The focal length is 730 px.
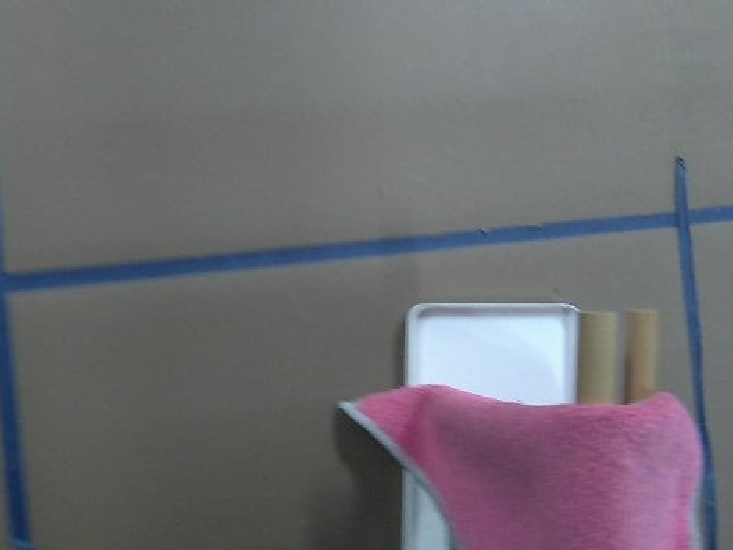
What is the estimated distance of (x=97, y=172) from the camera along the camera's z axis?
37.5 centimetres

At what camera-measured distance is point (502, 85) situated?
0.440m

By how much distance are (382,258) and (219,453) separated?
0.461 ft

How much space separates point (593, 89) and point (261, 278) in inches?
9.27

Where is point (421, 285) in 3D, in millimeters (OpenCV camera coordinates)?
(31, 6, 420)

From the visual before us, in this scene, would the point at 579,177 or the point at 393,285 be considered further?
the point at 579,177

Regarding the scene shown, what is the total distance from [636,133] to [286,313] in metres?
0.247

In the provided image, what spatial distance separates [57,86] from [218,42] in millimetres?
87

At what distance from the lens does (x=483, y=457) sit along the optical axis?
12.96 inches

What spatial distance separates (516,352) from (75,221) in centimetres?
25.8

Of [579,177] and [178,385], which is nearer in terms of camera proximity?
[178,385]

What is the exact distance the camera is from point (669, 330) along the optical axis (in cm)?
46.3

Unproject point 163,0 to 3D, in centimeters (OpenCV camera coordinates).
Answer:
(-10.9, -14.7, 38.9)

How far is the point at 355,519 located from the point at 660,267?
9.61 inches

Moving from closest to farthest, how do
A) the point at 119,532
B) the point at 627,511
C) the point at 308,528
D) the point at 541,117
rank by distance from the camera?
the point at 627,511
the point at 119,532
the point at 308,528
the point at 541,117

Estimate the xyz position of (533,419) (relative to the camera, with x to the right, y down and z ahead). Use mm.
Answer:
(70, 60, 305)

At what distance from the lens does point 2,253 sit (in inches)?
14.19

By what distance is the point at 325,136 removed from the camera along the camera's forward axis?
16.12 inches

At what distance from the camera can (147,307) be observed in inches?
14.90

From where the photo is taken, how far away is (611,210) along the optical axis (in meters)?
0.456

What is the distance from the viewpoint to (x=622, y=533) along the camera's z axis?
0.940 ft

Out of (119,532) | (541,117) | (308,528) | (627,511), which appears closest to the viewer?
(627,511)
